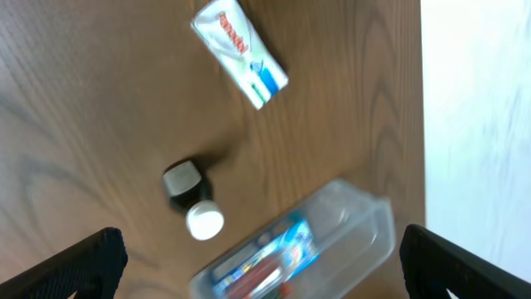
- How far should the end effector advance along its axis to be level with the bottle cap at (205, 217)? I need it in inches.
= 5.5
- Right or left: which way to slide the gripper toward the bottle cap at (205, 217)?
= left
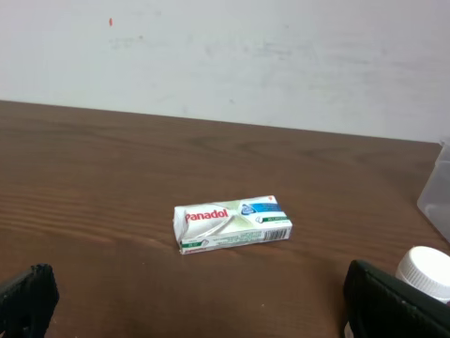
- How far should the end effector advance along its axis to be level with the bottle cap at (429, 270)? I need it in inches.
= 2.4
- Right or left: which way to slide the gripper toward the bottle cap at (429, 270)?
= right
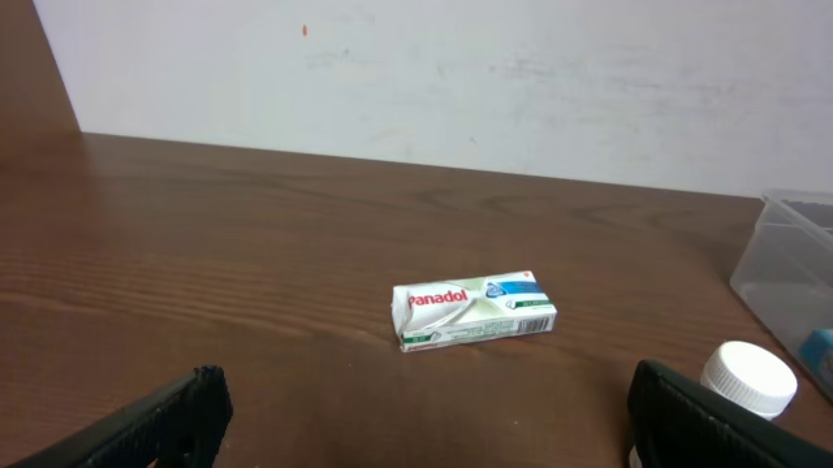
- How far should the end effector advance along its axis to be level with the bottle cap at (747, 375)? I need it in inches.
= 2.4
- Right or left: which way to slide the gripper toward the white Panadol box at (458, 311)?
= right
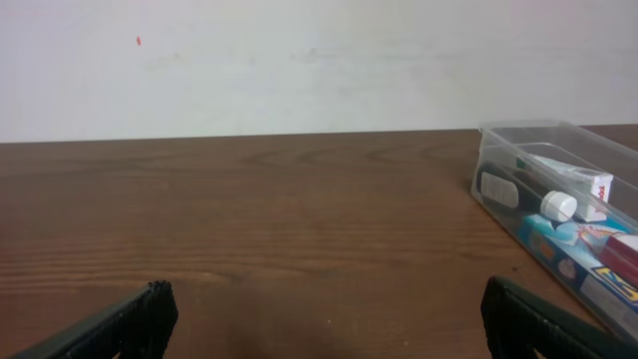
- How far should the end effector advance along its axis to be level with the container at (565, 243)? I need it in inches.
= 7.3
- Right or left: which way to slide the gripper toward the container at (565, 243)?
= right
